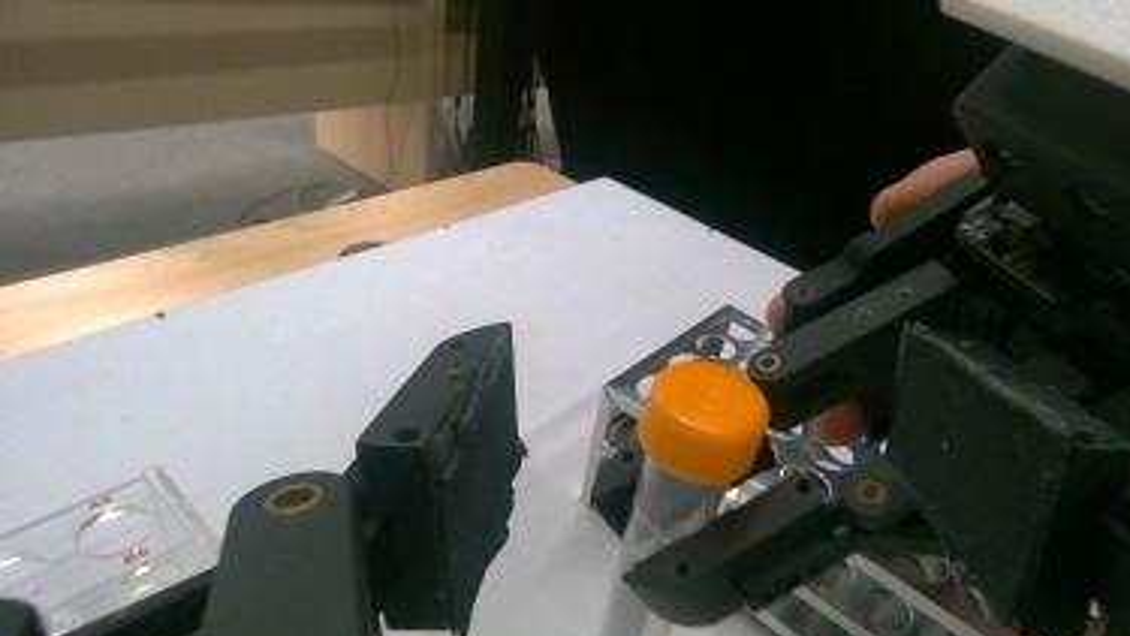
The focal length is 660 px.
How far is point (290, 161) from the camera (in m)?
2.068
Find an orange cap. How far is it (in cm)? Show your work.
Position in the image: (703, 423)
Opposite edges: (650, 402), (760, 443)
Apparent size = √((760 - 650)² + (443 - 402)²) = 117 px
Physical size ≈ 1.9 cm
Depth = focal length × physical size / apparent size = 660 × 1.9 / 117 = 10.7 cm
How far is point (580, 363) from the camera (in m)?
0.399
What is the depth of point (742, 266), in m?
0.542
